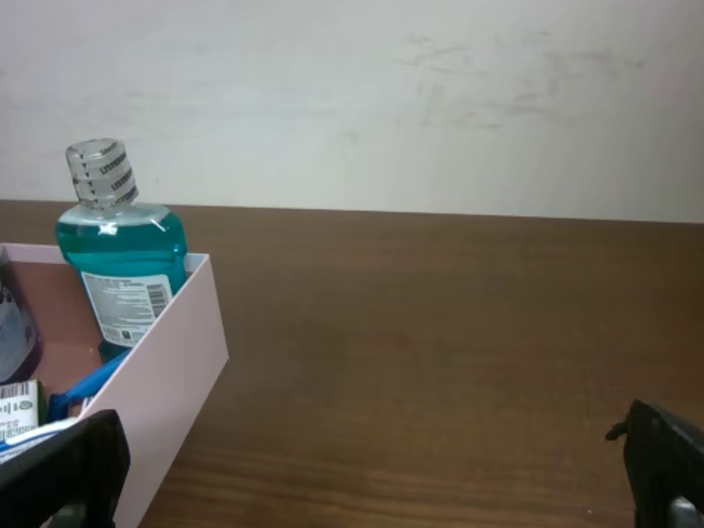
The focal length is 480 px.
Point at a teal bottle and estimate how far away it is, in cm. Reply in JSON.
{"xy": [122, 243], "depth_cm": 28.1}
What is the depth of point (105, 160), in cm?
26.8
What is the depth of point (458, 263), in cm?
50.3
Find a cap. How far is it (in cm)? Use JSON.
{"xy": [100, 166], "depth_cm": 26.7}
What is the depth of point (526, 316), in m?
0.419
